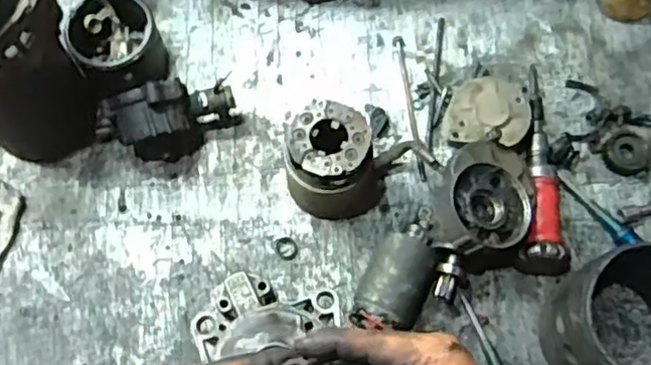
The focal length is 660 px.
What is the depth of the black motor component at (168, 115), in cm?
64.4
